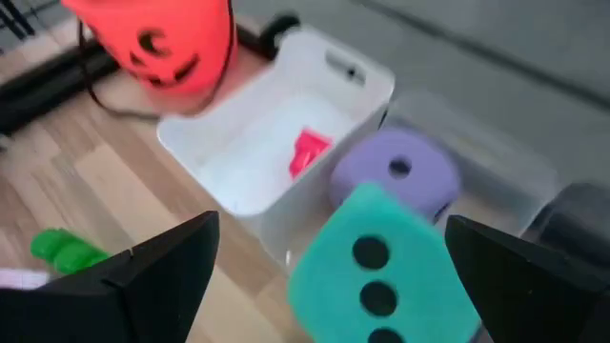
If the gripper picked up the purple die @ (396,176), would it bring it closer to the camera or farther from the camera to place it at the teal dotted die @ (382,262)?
Closer.
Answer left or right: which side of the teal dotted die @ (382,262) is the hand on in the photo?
Left.
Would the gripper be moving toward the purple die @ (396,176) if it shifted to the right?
Yes.
